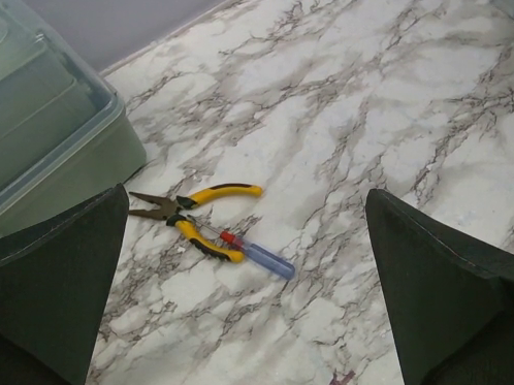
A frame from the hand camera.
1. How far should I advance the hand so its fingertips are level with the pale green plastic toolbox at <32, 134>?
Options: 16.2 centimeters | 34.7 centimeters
16.2 centimeters
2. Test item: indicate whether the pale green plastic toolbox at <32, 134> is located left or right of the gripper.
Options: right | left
left
